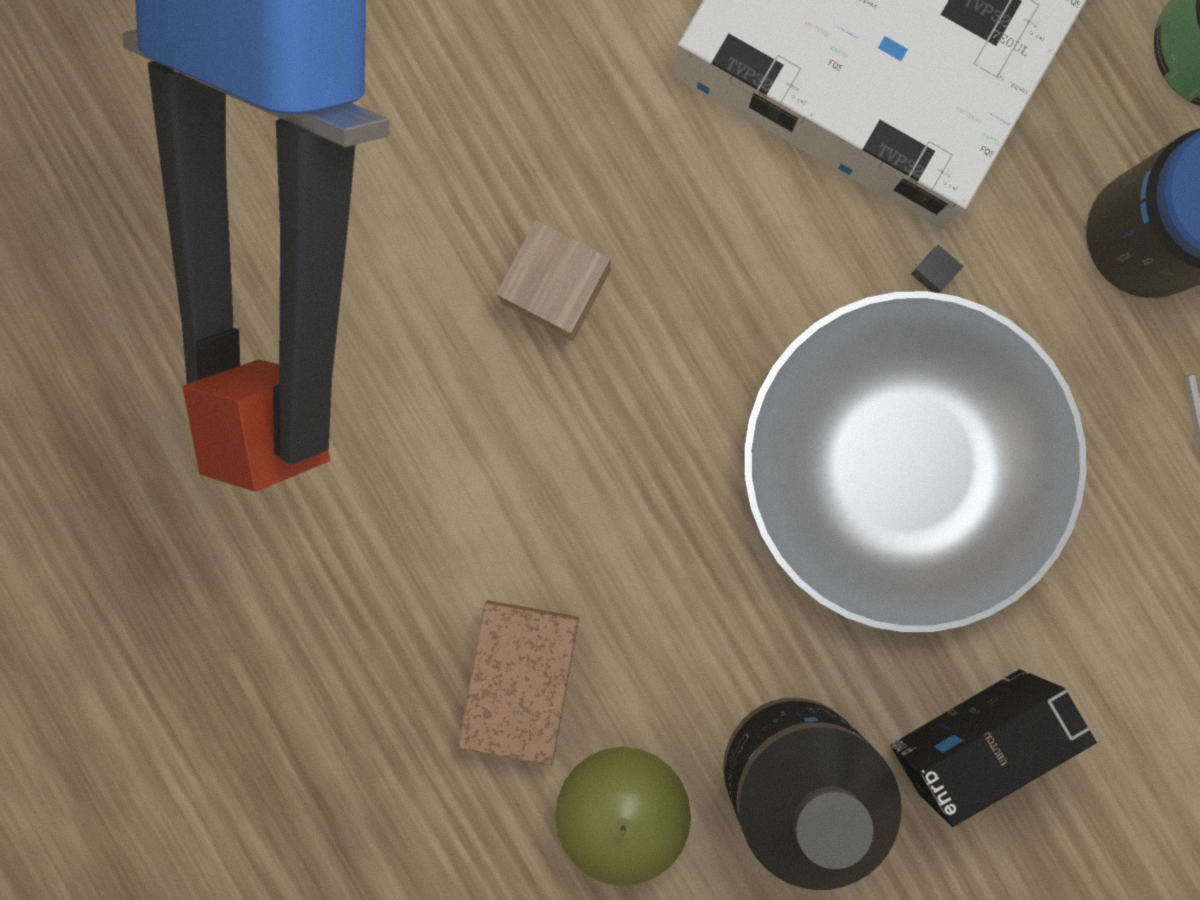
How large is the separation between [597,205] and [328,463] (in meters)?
0.183

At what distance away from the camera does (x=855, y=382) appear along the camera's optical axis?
80.4cm

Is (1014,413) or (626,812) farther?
(1014,413)

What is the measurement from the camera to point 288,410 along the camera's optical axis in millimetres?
566

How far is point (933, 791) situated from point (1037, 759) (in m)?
0.047

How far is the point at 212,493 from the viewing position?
81.1 cm

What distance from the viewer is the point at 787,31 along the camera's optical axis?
75.6 cm

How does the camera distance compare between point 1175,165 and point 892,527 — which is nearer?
point 1175,165

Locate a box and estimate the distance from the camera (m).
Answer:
(992, 745), 0.720 m

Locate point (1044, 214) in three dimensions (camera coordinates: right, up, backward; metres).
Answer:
(0.218, 0.115, -0.811)

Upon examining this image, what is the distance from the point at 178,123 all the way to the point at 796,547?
36.5 centimetres

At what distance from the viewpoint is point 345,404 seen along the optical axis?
81.2cm

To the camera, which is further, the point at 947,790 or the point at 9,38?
the point at 9,38

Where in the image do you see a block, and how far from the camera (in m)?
(554, 280), 0.773 m

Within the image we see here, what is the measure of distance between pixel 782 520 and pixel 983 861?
19.3cm

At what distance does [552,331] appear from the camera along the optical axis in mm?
812

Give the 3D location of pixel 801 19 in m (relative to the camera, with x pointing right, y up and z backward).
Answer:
(0.092, 0.197, -0.756)

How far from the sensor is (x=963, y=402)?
2.639 ft

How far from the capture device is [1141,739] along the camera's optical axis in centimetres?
80.2
